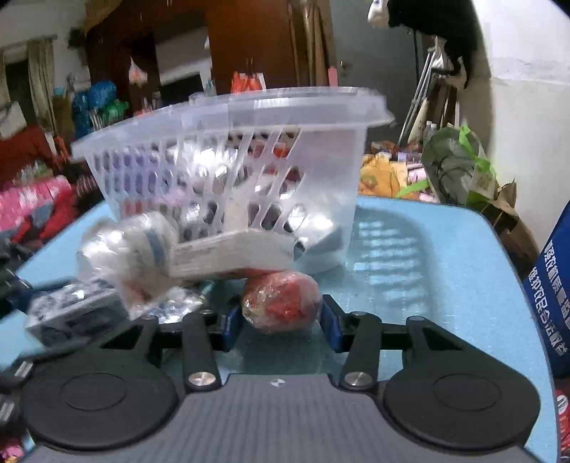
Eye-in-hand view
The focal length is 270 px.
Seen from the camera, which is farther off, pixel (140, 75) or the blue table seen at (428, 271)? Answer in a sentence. I'd go with pixel (140, 75).
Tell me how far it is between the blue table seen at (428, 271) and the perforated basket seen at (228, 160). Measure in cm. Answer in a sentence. It comes to 17.3 cm.
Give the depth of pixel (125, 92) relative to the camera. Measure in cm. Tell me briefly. Around 239.9 cm.
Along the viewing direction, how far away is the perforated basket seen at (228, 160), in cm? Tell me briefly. Roughly 16.0 cm.
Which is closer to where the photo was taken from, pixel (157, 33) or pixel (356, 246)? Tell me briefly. Going with pixel (356, 246).
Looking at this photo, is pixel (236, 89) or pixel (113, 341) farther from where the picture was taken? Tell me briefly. Farther: pixel (236, 89)
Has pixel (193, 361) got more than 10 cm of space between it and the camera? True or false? False.
